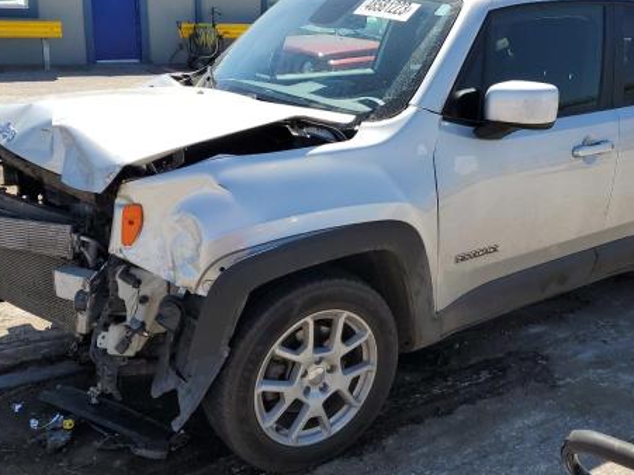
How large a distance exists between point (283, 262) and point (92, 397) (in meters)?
1.19

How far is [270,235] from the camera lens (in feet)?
9.19

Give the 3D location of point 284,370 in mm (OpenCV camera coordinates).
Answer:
(-129, 536, 3147)

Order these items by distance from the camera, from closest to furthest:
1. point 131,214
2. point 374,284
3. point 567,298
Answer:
point 131,214 → point 374,284 → point 567,298

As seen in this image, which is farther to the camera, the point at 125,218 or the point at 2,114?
the point at 2,114

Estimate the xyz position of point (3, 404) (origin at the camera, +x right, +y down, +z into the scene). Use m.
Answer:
(-1.47, 0.78, 3.75)

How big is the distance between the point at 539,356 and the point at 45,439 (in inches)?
100

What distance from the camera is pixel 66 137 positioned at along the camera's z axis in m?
3.03

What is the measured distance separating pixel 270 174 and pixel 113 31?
16296 millimetres

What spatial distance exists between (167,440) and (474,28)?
2.23 meters

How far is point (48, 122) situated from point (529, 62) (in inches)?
87.4

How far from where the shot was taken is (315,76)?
3.77m

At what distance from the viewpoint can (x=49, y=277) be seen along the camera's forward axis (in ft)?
10.8

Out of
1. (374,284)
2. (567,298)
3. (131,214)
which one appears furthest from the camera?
(567,298)

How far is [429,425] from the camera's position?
357 centimetres

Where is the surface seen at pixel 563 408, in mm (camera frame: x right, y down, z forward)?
(1203, 836, 3724)

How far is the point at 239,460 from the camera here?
3331 mm

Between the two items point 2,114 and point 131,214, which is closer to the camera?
point 131,214

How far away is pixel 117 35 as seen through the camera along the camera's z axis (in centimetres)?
1796

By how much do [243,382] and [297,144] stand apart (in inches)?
38.2

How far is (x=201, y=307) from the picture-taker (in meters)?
2.73

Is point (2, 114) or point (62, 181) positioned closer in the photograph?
point (62, 181)

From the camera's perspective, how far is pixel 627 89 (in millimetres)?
4109
